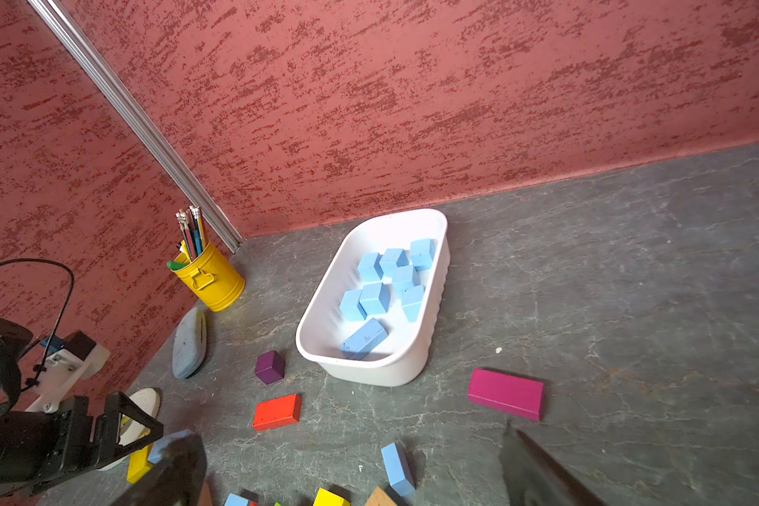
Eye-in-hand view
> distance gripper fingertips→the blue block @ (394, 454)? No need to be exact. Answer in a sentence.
Right now, the blue block @ (394, 454) is 21 cm from the gripper tips.
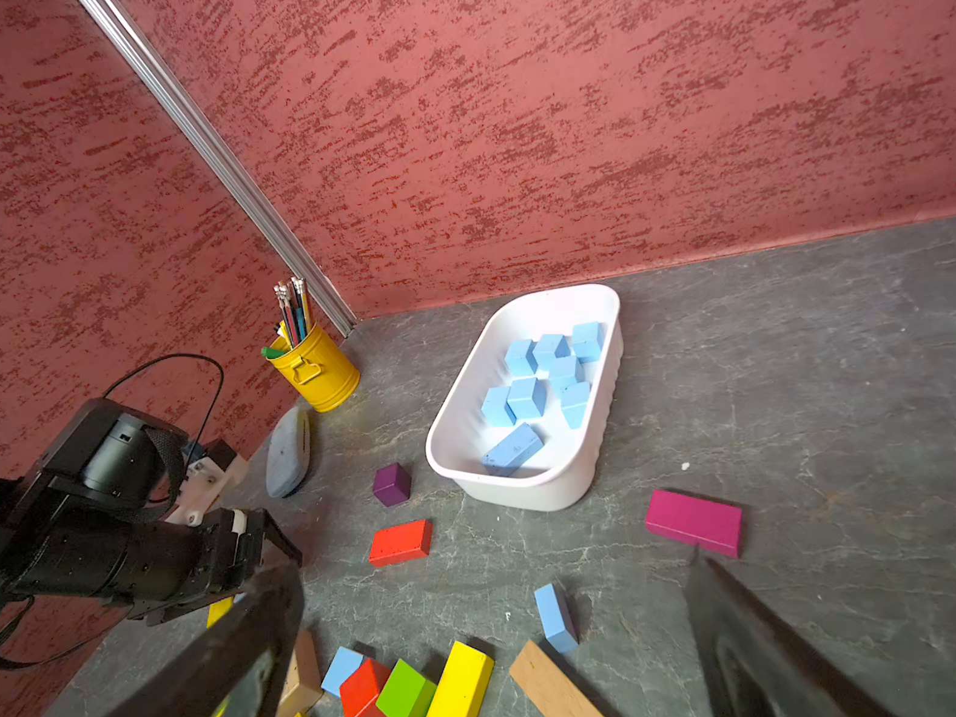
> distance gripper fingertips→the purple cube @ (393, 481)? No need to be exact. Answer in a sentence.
Right now, the purple cube @ (393, 481) is 37 cm from the gripper tips.
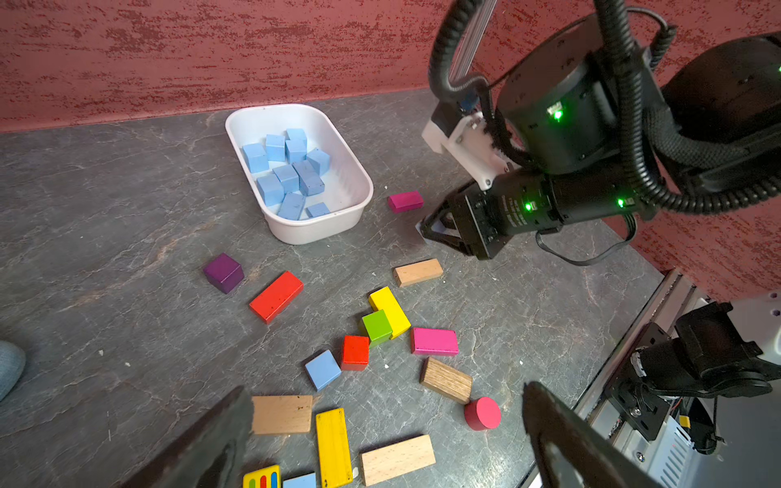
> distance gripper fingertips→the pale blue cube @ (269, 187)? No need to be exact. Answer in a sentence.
Right now, the pale blue cube @ (269, 187) is 38 cm from the gripper tips.
